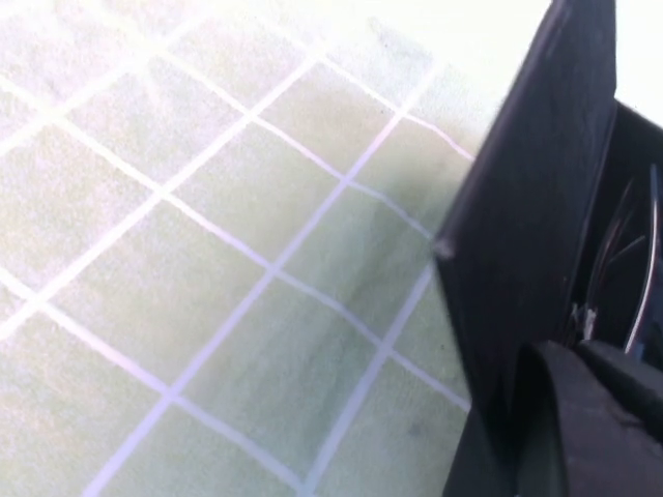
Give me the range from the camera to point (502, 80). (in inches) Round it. I'd estimate 11 inches.
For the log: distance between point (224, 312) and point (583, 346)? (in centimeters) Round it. It comes to 9 centimeters.
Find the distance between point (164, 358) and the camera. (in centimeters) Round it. The camera is 16 centimeters from point (164, 358).
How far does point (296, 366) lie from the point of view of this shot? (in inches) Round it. The camera is 7 inches from point (296, 366).
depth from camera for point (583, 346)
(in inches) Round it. Close to 4 inches.
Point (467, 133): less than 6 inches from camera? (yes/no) No.
